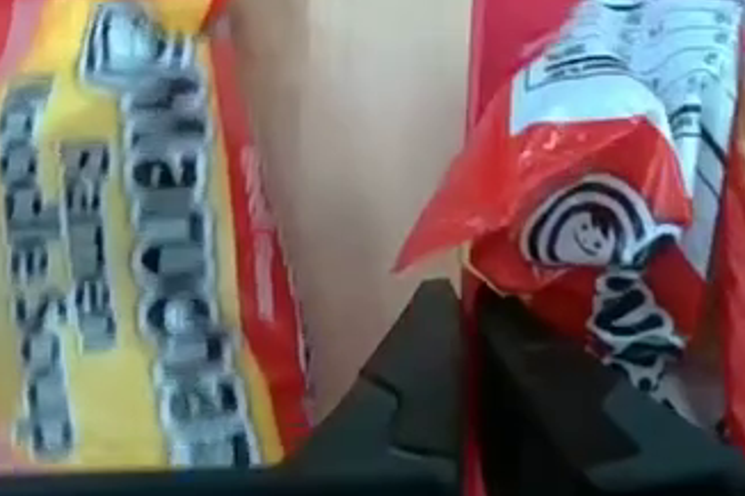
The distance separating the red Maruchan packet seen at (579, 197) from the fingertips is 1.1 in.
